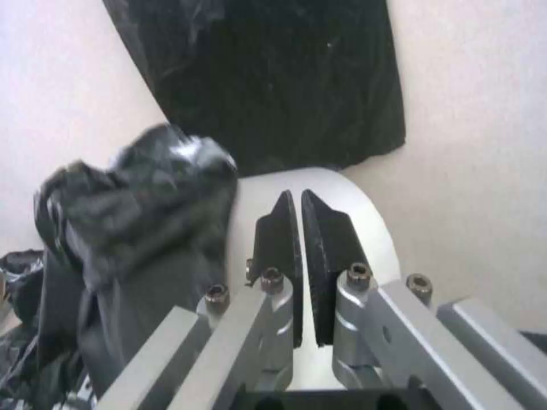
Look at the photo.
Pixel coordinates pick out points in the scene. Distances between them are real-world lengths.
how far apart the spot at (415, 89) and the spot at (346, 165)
Approximately 110 mm.

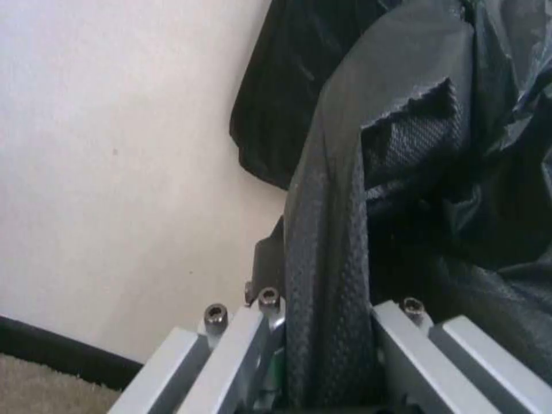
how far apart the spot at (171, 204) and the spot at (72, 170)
Approximately 114 mm.

